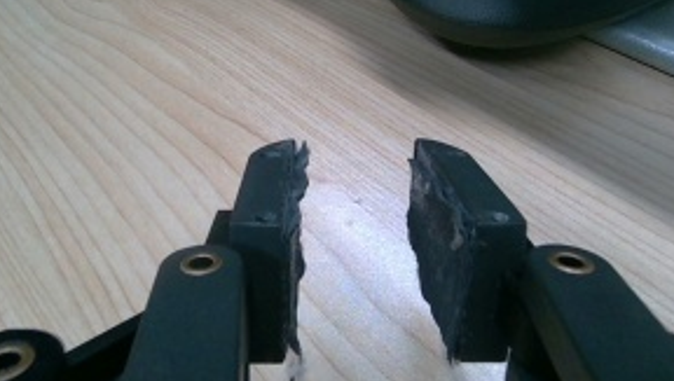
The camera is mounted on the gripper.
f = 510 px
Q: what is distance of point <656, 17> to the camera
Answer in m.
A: about 0.174 m
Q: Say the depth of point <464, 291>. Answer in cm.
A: about 7.8 cm
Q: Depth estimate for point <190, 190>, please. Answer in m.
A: about 0.170 m
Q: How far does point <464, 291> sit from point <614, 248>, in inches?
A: about 3.3 in
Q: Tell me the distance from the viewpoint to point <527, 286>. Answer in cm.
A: about 7.2 cm
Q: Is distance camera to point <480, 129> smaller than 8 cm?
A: no
